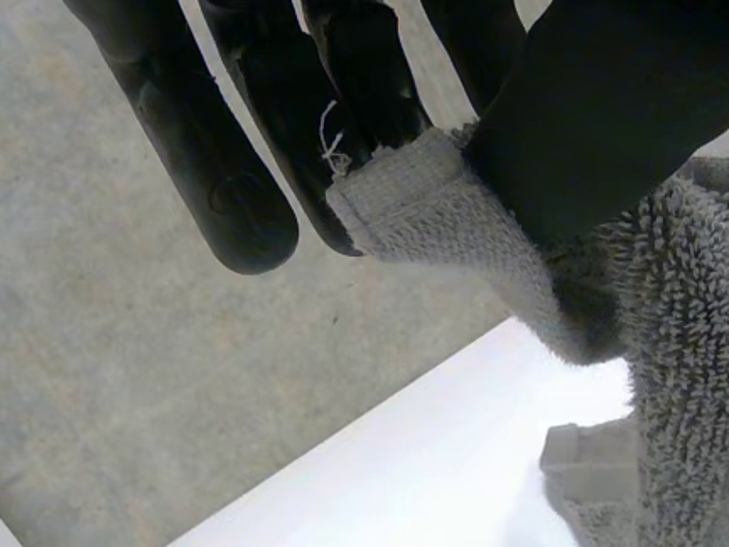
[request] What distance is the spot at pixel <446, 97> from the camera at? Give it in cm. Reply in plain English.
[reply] Roughly 69.2 centimeters from the viewpoint.
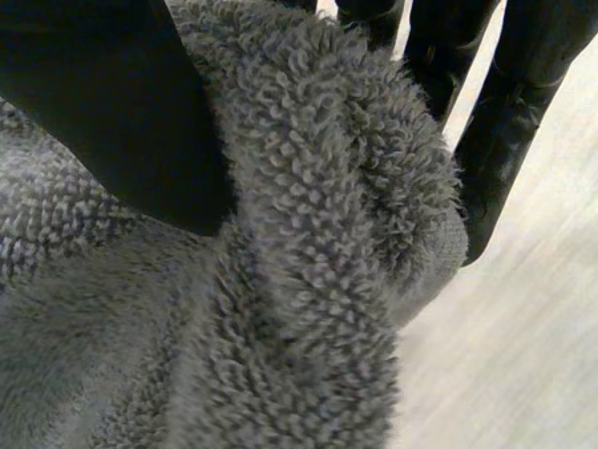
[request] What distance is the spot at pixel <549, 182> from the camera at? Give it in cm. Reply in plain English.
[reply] Roughly 53.6 centimeters from the viewpoint.
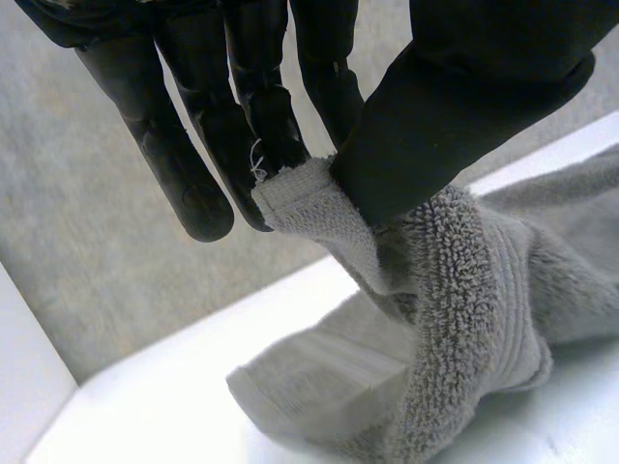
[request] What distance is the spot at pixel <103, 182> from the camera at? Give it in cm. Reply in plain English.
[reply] Roughly 59.2 centimeters from the viewpoint.
